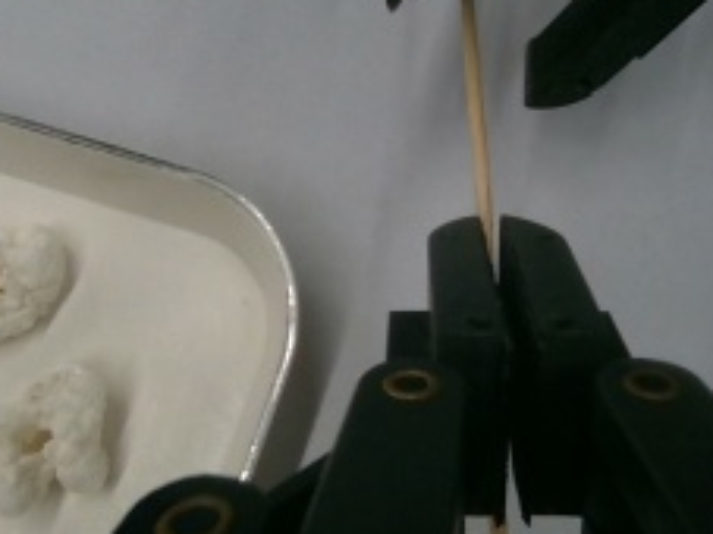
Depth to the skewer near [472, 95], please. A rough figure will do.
15 centimeters.
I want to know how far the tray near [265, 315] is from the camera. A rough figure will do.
14 centimeters.
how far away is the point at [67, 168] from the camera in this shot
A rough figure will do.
15 centimeters.
